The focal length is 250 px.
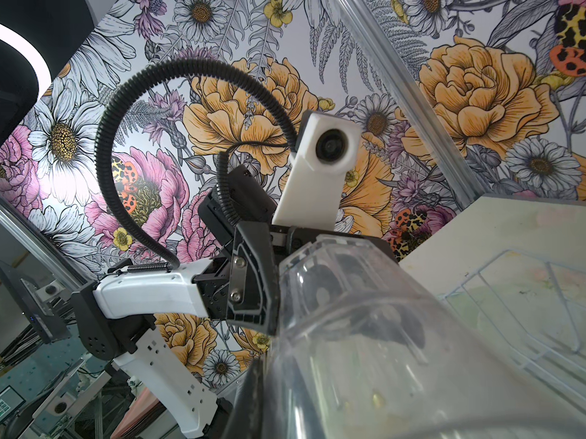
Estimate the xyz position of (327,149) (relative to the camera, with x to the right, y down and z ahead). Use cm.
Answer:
(2.2, -4.4, 17.2)

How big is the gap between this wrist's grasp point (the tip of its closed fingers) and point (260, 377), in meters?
0.015

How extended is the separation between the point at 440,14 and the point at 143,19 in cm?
65.9

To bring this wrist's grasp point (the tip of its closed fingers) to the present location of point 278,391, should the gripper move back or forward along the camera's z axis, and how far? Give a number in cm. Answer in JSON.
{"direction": "back", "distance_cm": 2.0}

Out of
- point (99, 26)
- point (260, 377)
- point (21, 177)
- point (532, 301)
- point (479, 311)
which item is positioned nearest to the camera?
point (260, 377)

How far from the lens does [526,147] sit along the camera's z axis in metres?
0.519

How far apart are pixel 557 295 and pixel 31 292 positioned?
1085 millimetres

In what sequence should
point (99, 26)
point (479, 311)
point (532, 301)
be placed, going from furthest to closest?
point (99, 26)
point (479, 311)
point (532, 301)

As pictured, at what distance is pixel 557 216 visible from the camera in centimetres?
47.6

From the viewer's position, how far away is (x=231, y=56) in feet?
2.087

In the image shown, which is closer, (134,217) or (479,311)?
(479,311)

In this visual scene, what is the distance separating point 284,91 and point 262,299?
0.635 metres

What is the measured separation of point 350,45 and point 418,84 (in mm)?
190

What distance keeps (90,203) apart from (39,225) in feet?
0.560

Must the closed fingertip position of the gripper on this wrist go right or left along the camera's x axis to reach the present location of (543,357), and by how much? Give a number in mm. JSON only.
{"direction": "right", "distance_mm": 319}

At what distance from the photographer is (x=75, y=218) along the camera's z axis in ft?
2.181

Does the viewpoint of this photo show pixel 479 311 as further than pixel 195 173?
No

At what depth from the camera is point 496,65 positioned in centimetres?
46.7

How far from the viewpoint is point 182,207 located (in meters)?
0.682

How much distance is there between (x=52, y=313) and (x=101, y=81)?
0.607 m

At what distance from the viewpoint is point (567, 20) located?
358mm

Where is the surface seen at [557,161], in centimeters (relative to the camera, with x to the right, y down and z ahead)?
(46.8, -9.5, 48.6)

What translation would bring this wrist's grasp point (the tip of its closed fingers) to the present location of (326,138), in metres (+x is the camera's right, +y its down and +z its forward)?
(0.030, -0.106, 0.080)

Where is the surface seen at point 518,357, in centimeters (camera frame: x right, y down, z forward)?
(29.5, 17.1, 34.1)

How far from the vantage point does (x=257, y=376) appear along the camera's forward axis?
7.8cm

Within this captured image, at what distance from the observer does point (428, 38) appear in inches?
21.34
